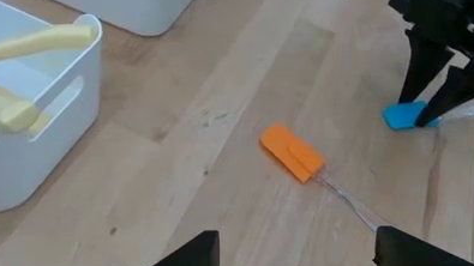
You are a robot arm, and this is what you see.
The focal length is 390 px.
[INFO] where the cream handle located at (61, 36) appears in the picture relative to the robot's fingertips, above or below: above
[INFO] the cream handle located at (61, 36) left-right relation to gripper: left
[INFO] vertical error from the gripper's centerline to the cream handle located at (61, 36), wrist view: up by 0.05 m
